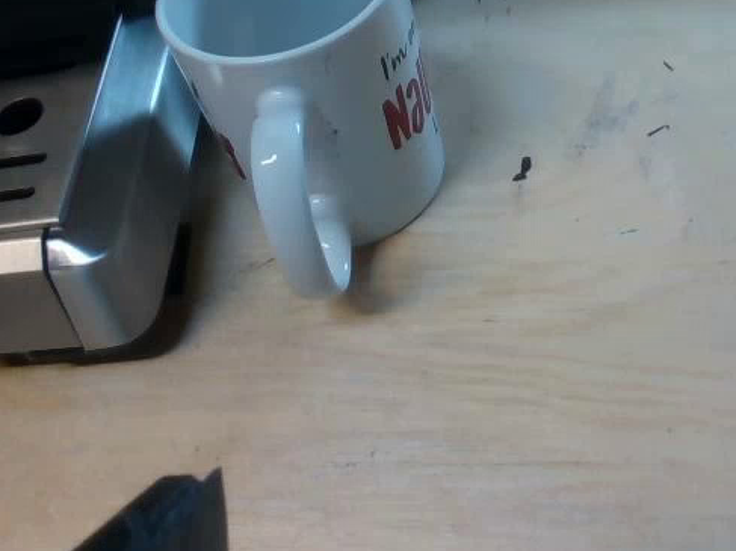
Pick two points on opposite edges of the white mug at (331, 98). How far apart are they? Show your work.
Real span ≈ 7.5 cm
Edges: (212, 127), (424, 76)
Span in pixels = √((424 − 212)² + (127 − 76)²) = 218 px
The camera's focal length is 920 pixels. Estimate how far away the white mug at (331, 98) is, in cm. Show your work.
Distance from the camera = focal length × real span ÷ span in pixels = 920 × 7.5 ÷ 218 = 31.7 cm
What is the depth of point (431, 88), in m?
0.40
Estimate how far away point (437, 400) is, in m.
0.31
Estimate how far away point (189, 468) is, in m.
0.31
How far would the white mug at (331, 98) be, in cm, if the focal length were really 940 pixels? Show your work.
Distance from the camera = focal length × real span ÷ span in pixels = 940 × 7.5 ÷ 218 = 32.3 cm
